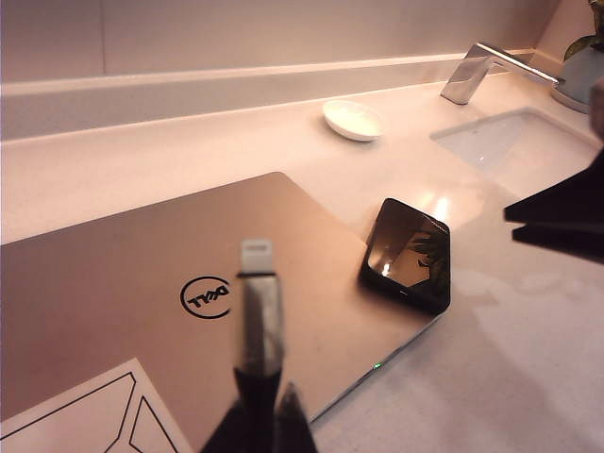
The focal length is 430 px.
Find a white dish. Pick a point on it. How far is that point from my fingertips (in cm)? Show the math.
Where the fingertips would meet: at (268, 399), depth ~ 9.5 cm
White dish: at (351, 119), depth ~ 65.6 cm
Forward = object depth - fingertip depth = 65.6 - 9.5 = 56.1 cm
Right of the fingertips ~ 7.3 cm
Down from the fingertips ~ -20.4 cm
Straight-line distance = sqrt(forward**2 + right**2 + down**2) = sqrt(56.1**2 + 7.3**2 + (-20.4)**2) = 60.1 cm
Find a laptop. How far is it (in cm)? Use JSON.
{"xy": [142, 284], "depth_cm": 31.0}
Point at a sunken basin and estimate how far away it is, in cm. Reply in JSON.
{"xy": [495, 141], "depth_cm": 76.4}
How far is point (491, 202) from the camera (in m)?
0.578
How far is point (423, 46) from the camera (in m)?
0.835
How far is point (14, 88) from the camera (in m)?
0.409
